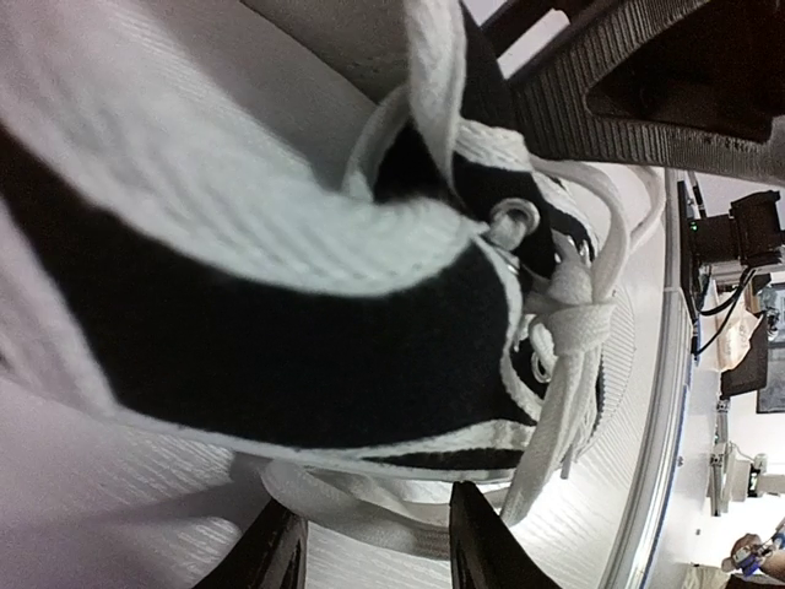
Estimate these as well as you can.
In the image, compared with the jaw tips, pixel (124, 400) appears higher.
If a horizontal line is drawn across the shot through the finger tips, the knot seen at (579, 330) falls above it.
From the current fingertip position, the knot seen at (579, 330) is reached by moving 0.041 m to the right, 0.046 m up and 0.006 m forward.
